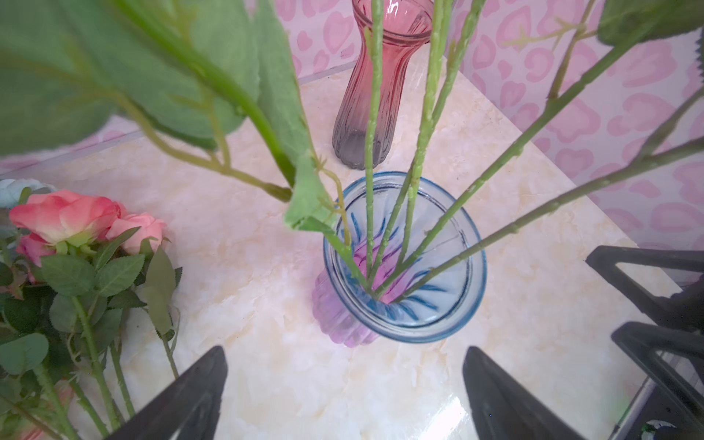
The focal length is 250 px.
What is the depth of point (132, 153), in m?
0.395
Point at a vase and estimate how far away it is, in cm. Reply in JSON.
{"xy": [348, 141], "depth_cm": 39.0}
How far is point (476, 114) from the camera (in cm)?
54.0
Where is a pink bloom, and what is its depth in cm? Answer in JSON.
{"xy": [64, 216], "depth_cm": 26.3}
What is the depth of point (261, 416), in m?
0.281
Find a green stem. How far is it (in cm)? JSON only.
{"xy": [96, 369], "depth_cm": 24.5}
